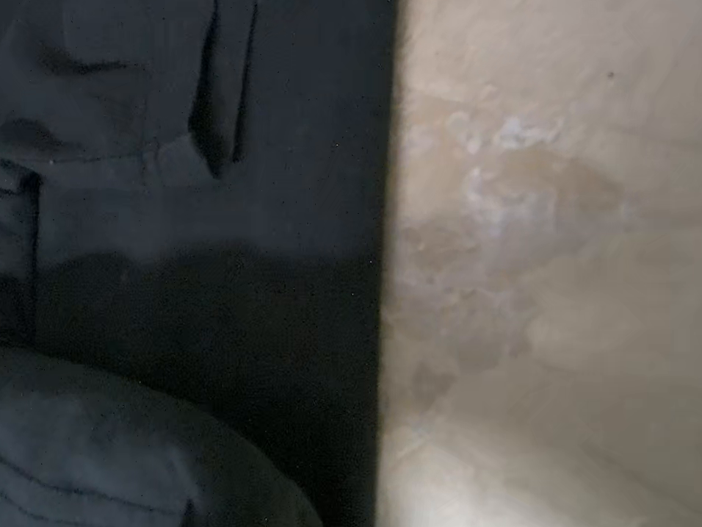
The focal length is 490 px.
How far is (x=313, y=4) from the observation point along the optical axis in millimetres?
125

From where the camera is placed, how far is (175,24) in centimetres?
13.0

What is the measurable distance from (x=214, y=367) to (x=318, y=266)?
4.1cm

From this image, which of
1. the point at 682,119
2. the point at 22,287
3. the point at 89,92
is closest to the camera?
the point at 682,119

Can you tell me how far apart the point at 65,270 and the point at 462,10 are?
0.461 ft

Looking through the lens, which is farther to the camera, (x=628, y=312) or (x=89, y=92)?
(x=89, y=92)

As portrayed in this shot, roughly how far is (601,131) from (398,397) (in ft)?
0.22

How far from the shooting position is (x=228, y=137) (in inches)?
5.14

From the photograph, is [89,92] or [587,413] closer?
[587,413]

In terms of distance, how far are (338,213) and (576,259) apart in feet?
0.16

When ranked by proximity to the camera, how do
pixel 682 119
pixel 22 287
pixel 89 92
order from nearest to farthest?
pixel 682 119 < pixel 89 92 < pixel 22 287

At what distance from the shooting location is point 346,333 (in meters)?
0.13

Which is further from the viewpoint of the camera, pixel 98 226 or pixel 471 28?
pixel 98 226

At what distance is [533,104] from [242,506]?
0.319 feet

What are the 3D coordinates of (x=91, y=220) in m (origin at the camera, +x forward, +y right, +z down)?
(0.151, -0.087, -0.013)

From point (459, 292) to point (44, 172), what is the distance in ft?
0.41

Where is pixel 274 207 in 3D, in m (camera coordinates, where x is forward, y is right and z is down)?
(0.130, -0.021, -0.014)

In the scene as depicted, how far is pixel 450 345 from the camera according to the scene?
125 millimetres

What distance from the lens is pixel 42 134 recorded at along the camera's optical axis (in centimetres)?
14.0

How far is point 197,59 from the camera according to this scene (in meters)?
0.13

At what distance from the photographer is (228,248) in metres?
0.13

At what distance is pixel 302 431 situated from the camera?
13.1cm

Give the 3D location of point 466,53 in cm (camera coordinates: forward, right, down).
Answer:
(12.2, 2.4, -4.5)
